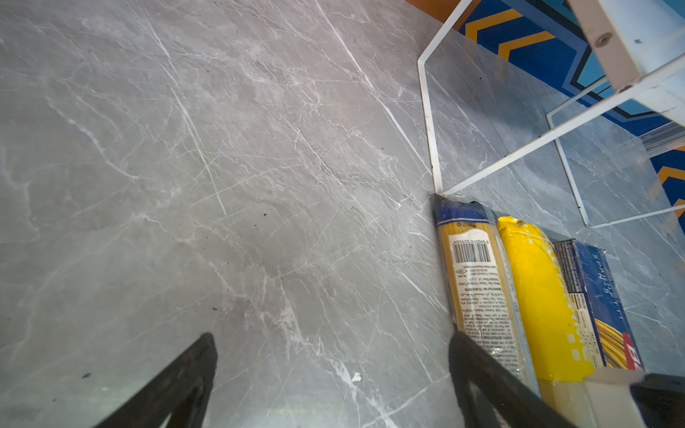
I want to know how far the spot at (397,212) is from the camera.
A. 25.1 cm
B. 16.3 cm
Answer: A.
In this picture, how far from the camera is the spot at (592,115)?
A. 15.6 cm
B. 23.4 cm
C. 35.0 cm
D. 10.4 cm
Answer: A.
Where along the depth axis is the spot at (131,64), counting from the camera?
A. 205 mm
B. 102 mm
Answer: A.
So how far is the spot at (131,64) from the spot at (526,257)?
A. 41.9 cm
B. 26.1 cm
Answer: A.
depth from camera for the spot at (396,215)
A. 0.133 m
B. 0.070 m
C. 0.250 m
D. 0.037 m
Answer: C.
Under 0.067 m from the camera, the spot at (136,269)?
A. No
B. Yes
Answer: A.
